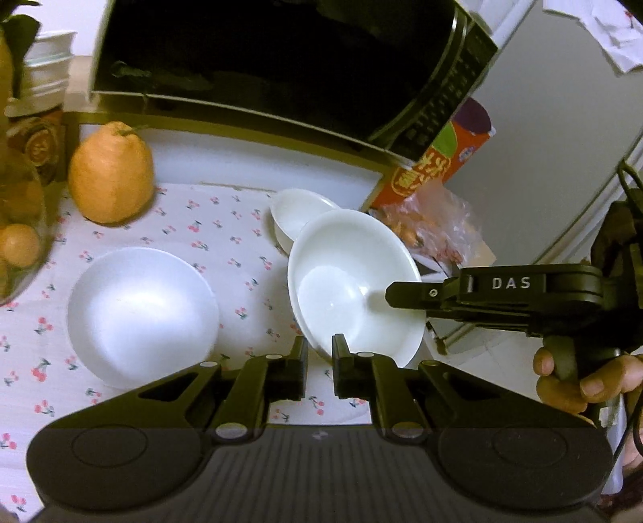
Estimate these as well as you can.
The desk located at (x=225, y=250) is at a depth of 30.1 cm.
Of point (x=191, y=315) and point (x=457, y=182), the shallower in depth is point (x=191, y=315).
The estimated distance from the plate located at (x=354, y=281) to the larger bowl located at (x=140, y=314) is 17.5 cm.
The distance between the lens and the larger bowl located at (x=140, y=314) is 21.0 cm.
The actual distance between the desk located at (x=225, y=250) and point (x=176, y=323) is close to 10.4 cm.
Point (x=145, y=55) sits 17.6 cm from the camera.
